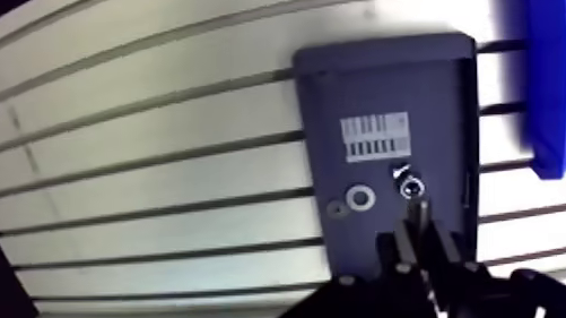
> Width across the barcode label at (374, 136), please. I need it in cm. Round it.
4 cm
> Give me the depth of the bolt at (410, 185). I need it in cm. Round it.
34 cm
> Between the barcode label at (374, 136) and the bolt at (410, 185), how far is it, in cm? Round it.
5 cm
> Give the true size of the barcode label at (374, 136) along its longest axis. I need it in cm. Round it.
5 cm
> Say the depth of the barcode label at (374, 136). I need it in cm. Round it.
33 cm
